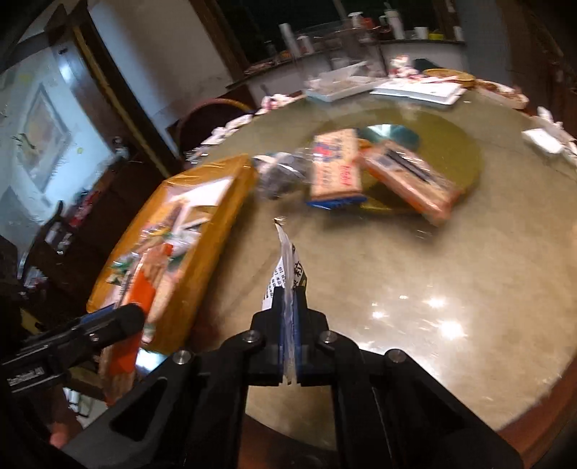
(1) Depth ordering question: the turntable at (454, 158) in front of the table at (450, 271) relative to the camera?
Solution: no
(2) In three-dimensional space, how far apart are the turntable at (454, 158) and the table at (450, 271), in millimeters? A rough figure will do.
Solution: 179
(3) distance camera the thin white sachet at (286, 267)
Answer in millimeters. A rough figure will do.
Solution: 122
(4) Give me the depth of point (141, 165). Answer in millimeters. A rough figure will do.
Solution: 1177
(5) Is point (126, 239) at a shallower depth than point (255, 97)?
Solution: yes
